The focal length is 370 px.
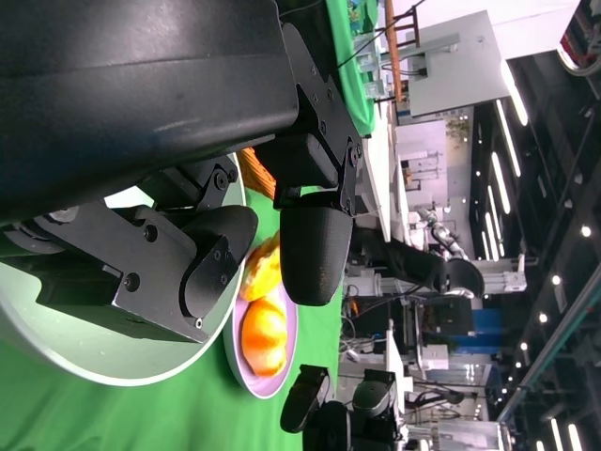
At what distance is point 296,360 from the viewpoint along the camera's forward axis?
24.97 inches

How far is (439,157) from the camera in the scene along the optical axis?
5.571 metres

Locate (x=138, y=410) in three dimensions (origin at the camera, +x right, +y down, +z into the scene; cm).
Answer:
(-14.2, 15.5, 30.6)

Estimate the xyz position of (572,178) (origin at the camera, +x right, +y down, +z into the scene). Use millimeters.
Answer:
(3230, -586, 4411)

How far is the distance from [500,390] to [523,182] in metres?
3.094

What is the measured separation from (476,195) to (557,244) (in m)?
1.263

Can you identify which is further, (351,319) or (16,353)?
(351,319)

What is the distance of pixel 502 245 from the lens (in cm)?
560.2

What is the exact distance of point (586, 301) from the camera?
4.444 metres

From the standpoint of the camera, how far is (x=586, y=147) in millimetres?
4109

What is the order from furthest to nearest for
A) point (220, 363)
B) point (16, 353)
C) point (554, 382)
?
point (554, 382), point (220, 363), point (16, 353)

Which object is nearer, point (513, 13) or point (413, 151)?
point (513, 13)

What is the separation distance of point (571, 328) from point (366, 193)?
16.109 feet

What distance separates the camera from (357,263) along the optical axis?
7.659 ft

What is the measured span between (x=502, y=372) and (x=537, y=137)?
11.249 ft

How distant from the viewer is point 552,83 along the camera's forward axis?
14.672 ft

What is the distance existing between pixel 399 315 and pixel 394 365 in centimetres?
151.1

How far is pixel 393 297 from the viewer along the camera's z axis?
113.47 inches

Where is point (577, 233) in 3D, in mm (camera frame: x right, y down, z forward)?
(3348, 90, 4494)

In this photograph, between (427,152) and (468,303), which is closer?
(468,303)

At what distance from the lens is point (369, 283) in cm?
291.3

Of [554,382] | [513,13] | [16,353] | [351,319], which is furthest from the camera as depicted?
[554,382]

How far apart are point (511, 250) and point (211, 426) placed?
6100 mm
